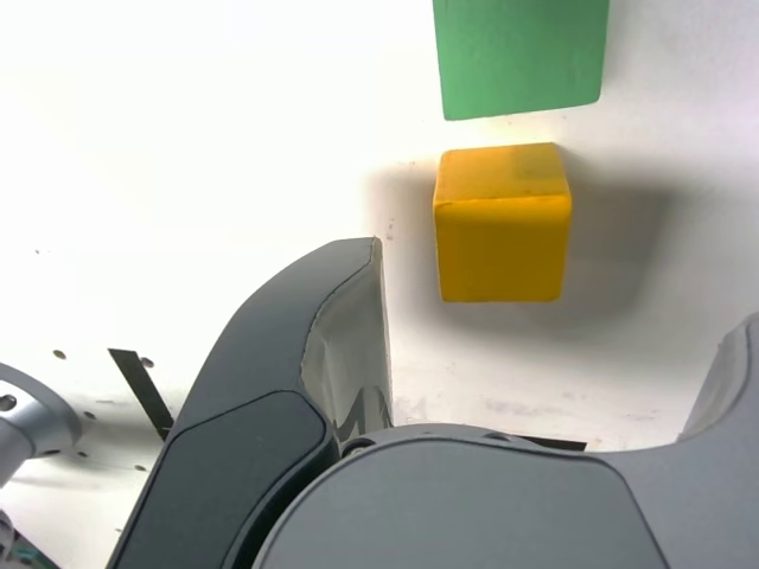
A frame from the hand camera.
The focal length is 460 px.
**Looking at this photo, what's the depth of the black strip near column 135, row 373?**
11.7 in

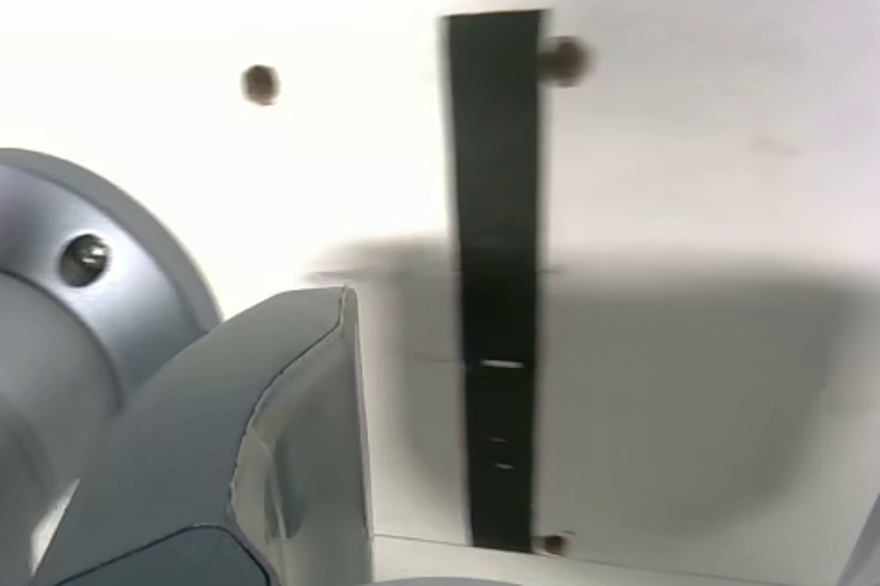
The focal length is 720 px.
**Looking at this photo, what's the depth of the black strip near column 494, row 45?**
5.6 in

